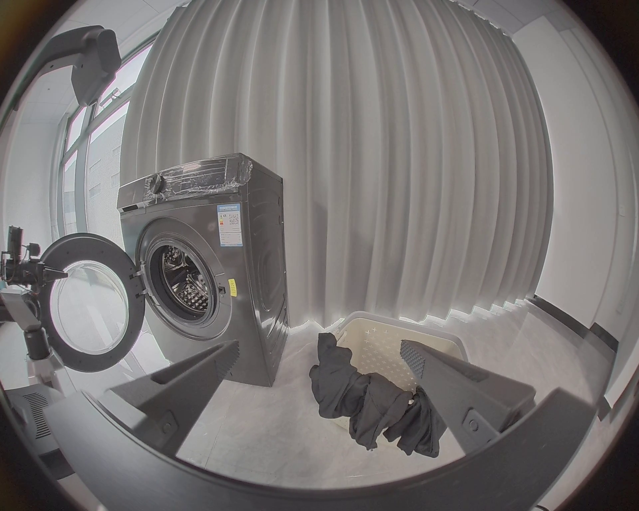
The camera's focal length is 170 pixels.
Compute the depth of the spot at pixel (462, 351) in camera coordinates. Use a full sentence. The range from the camera to the spot at pixel (462, 351) is 35.6 cm.
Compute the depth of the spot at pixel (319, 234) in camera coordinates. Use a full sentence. The range from the camera to the spot at pixel (319, 234) is 85.9 cm.
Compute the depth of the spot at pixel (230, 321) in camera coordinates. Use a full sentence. The range from the camera to the spot at pixel (230, 321) is 49.0 cm.
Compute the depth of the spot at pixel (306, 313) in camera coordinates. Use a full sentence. The range from the camera to the spot at pixel (306, 313) is 99.5 cm.
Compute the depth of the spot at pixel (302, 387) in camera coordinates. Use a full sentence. The range from the camera to the spot at pixel (302, 387) is 60.3 cm.
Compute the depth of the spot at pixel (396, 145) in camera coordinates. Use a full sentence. The range from the camera to the spot at pixel (396, 145) is 73.2 cm.
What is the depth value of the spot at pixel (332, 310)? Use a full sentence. The range from the camera to the spot at pixel (332, 310) is 96.7 cm.
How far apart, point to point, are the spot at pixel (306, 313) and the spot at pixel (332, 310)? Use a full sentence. The Euclidean distance from the spot at pixel (306, 313) to the spot at pixel (332, 310) measures 16.1 cm.
